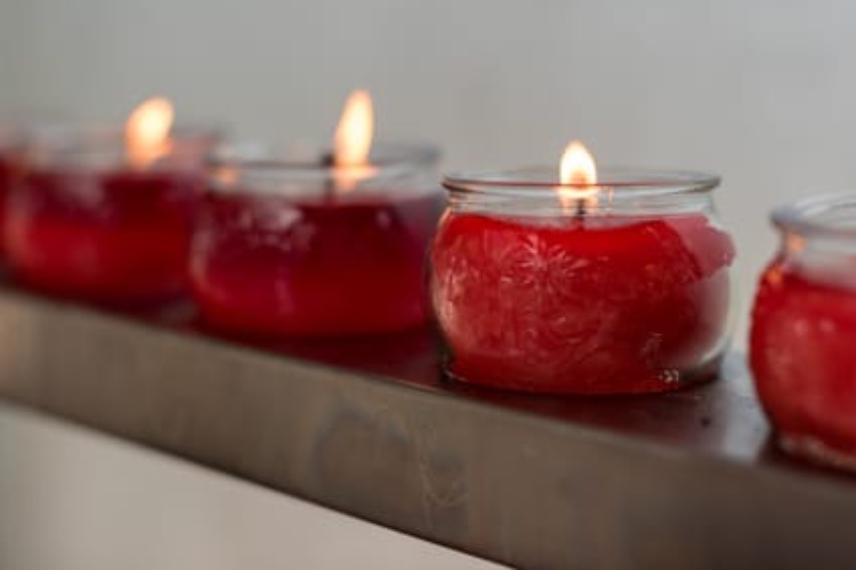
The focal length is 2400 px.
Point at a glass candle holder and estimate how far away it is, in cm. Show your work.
Position in the image: (580, 283)
Edges: (431, 279), (729, 283)
Span in the image = √((729 − 431)² + (283 − 279)²) = 298 px
Actual span ≈ 6.3 cm
Depth = focal length × actual span ÷ span in the image = 2400 × 6.3 ÷ 298 = 50.7 cm
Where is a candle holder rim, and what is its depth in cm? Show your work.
Position in the image: (554, 182)
Edges: (441, 180), (721, 180)
Span in the image = 721 − 441 = 280 px
Actual span ≈ 6.1 cm
Depth = focal length × actual span ÷ span in the image = 2400 × 6.1 ÷ 280 = 52.3 cm
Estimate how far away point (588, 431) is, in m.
0.483
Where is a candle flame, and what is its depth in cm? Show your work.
Position in the image: (354, 140)
Edges: (346, 188), (362, 91)
Span in the image = √((362 − 346)² + (188 − 91)²) = 98 px
Actual span ≈ 2.4 cm
Depth = focal length × actual span ÷ span in the image = 2400 × 2.4 ÷ 98 = 58.8 cm
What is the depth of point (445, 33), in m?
0.721
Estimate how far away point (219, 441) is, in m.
0.571
